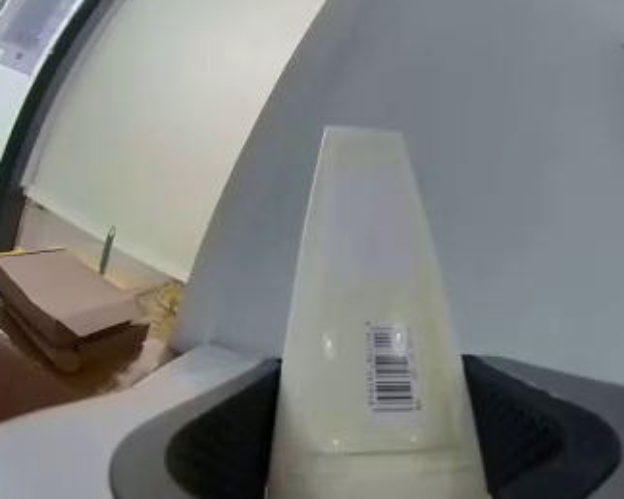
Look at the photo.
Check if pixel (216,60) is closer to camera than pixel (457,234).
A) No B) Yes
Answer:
A
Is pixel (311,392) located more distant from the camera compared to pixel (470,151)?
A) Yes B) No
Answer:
B
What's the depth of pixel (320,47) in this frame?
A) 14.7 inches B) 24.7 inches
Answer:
B
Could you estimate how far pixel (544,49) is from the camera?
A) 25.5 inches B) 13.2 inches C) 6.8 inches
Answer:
A
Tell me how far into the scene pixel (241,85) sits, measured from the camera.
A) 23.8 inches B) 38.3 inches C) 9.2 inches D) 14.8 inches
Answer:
B
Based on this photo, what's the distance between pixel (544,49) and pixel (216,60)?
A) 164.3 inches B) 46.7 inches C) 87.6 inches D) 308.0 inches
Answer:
B
